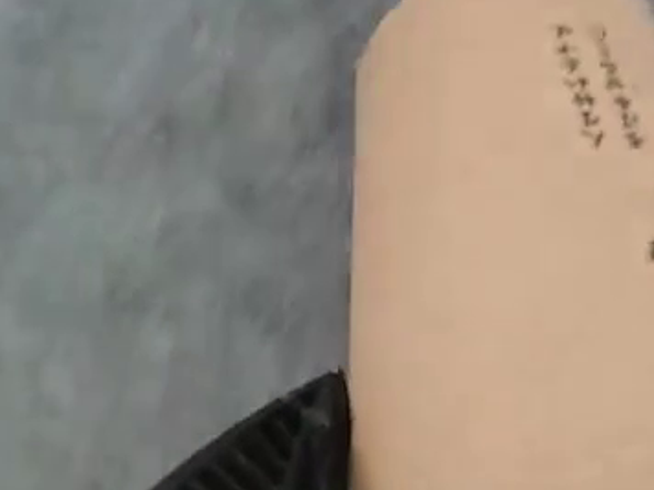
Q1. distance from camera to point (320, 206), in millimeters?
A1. 173mm

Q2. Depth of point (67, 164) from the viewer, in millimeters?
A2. 170mm

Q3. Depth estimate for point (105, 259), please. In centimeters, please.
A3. 17.3cm

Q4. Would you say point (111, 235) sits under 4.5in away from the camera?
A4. no

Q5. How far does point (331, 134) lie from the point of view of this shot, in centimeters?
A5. 17.1cm

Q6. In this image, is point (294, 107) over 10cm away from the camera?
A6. yes

